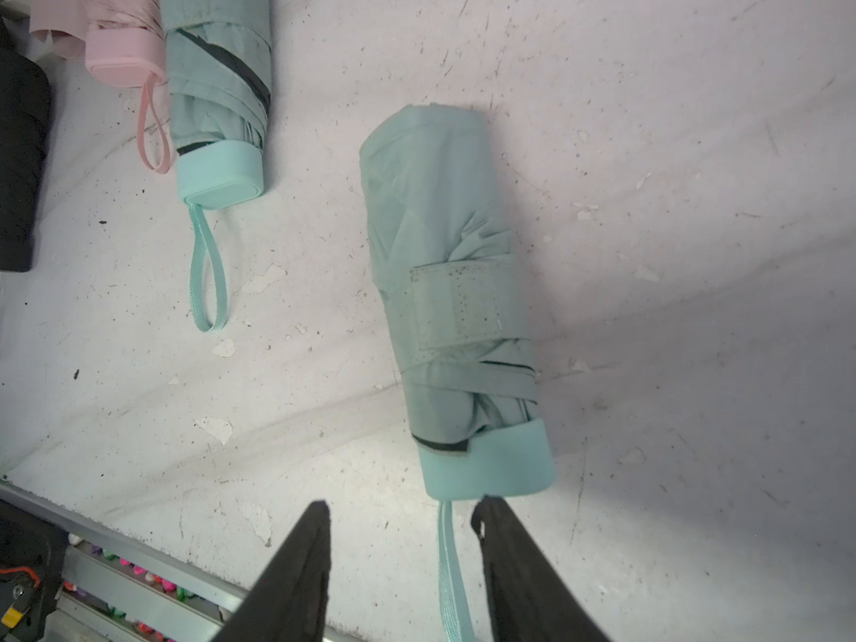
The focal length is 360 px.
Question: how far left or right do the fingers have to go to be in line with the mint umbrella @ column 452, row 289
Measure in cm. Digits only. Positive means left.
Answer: -1.9

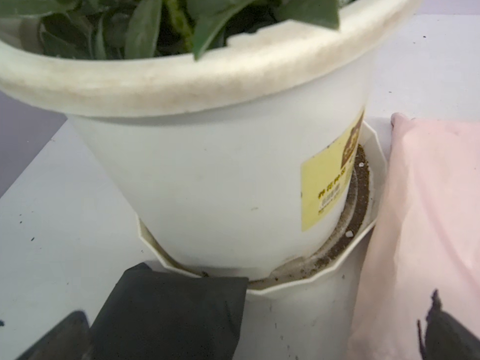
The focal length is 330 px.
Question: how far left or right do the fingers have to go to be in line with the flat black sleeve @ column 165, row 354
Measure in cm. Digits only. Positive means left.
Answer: +4.0

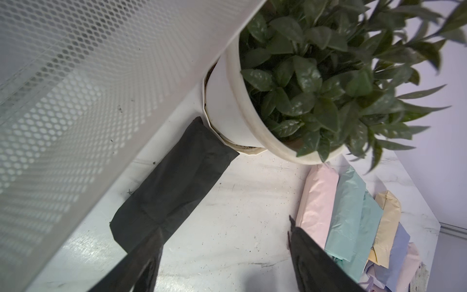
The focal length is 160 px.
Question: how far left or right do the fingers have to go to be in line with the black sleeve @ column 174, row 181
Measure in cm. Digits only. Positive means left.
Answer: +6.4

